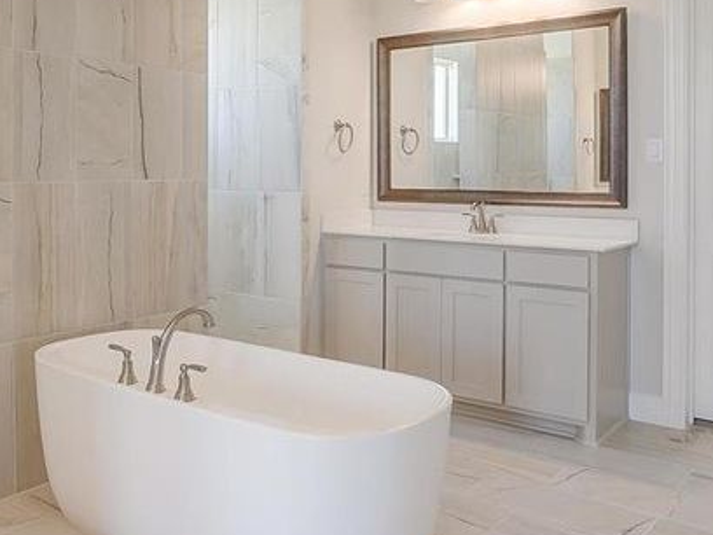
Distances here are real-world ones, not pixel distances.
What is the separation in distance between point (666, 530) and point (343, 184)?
88.5 inches

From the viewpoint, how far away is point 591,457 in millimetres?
3539

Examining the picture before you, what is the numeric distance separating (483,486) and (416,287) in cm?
110

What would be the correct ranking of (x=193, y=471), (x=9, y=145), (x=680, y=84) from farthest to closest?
(x=680, y=84)
(x=9, y=145)
(x=193, y=471)

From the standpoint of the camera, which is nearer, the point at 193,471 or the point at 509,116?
the point at 193,471

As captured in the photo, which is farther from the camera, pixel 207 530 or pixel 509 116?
pixel 509 116

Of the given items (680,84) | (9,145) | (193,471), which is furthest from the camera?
(680,84)

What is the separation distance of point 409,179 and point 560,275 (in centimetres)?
116

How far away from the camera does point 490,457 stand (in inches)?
137

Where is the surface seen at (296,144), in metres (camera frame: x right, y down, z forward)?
(-0.32, -0.64, 4.03)

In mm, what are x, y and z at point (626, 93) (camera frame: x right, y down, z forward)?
(1237, -831, 3903)

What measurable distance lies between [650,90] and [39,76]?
277cm

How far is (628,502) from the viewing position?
310 cm

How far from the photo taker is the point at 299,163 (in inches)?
159

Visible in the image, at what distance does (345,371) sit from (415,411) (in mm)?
296

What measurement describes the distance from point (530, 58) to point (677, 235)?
1.09 meters

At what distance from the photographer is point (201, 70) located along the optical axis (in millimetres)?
3386

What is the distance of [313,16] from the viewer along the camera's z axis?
159 inches

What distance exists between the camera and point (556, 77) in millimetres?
4060

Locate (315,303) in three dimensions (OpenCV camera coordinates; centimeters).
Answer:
(-23, 18, 422)

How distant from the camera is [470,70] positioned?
427 centimetres

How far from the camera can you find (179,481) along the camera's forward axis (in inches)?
86.5

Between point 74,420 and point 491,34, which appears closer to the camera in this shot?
point 74,420
